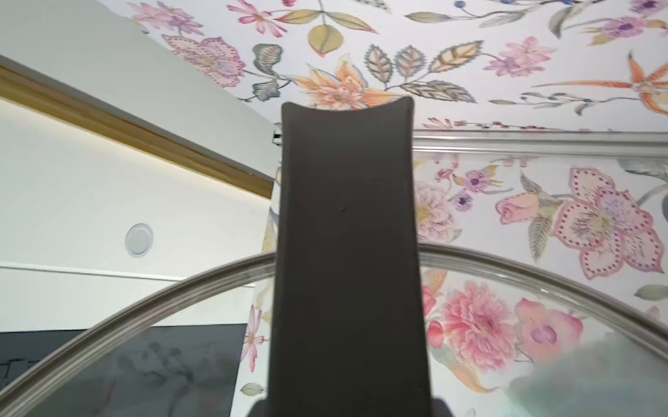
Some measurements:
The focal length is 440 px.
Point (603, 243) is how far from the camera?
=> ~67.0 centimetres
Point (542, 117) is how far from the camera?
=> ~66.7 centimetres
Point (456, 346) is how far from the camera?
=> ~75.2 centimetres
